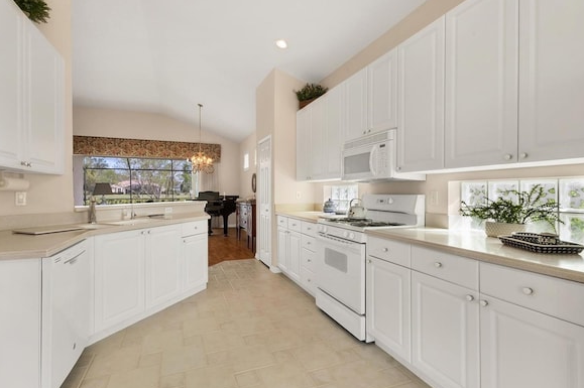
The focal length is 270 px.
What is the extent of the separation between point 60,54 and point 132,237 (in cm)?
166

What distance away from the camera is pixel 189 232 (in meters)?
3.08

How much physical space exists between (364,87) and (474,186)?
4.30ft

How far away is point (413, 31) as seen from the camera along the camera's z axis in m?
2.60

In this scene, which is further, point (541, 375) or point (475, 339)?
point (475, 339)

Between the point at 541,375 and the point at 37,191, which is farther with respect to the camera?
the point at 37,191

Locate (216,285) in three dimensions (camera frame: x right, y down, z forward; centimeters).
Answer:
(-99, 119, 357)

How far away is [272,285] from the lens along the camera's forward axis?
142 inches

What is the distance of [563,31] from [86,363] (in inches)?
135

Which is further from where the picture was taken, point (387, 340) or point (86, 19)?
point (86, 19)

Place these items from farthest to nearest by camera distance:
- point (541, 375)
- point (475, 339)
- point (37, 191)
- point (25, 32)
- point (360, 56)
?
point (360, 56)
point (37, 191)
point (25, 32)
point (475, 339)
point (541, 375)

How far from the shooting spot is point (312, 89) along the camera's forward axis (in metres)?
4.02

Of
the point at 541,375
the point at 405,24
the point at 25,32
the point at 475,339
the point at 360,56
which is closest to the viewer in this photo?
the point at 541,375

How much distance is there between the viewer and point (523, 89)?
1465 millimetres

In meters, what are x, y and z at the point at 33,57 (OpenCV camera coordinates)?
(-1.82, -0.96, 1.83)

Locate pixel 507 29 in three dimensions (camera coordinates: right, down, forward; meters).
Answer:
(1.17, -0.89, 1.52)

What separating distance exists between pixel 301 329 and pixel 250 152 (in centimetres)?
620

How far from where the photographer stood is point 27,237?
175 centimetres

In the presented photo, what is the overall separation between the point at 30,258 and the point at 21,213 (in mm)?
1030

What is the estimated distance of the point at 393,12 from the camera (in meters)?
2.65

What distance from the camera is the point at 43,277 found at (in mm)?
1448

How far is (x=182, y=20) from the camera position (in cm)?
346

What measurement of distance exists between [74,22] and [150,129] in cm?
461
